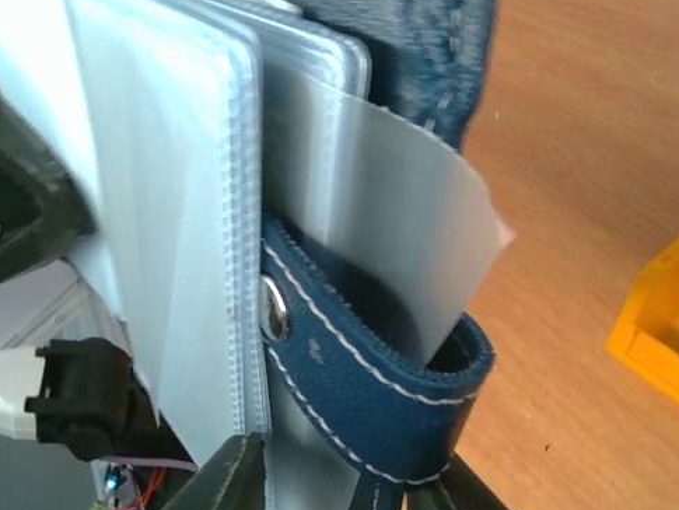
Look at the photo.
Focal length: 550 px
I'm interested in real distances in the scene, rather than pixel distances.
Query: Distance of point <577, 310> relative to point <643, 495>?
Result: 0.138 metres
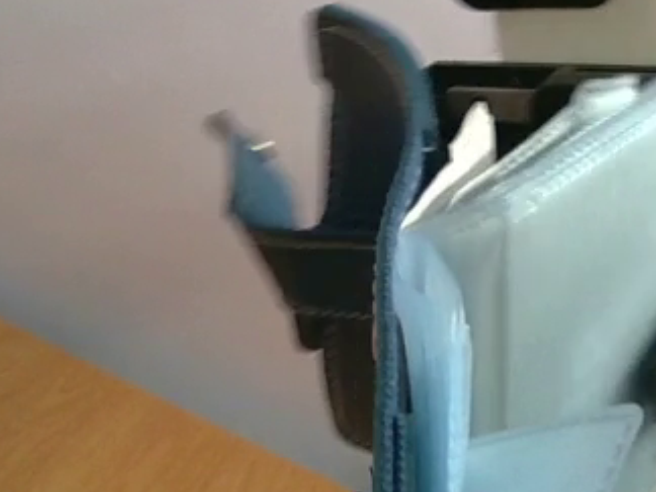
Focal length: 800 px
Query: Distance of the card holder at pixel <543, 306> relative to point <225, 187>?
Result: 0.684 metres
